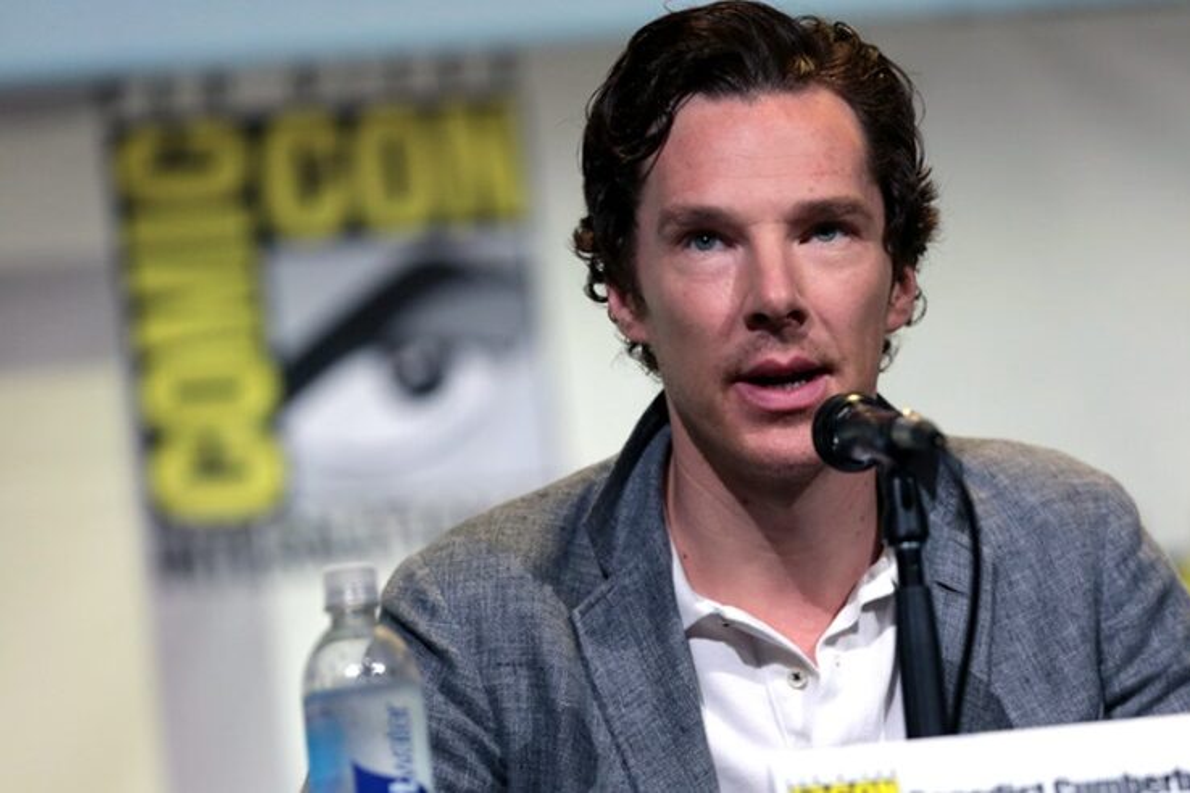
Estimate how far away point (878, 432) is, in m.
3.833
